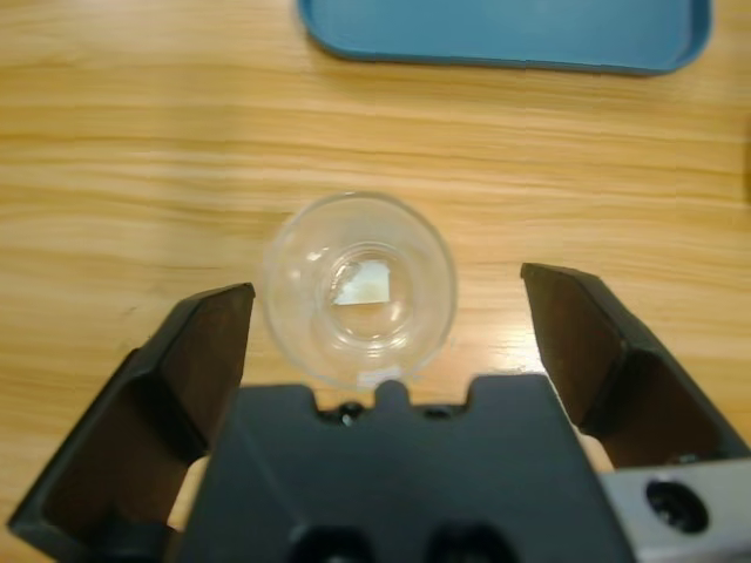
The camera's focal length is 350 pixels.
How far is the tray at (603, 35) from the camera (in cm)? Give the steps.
Real span ≈ 22.7 cm
Edges: (313, 37), (708, 37)
Span in the image = 708 − 313 = 395 px
Distance from the camera = focal length × real span ÷ span in the image = 350 × 22.7 ÷ 395 = 20.1 cm
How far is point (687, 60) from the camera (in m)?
0.191
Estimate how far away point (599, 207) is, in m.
0.203
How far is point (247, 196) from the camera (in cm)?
20.7
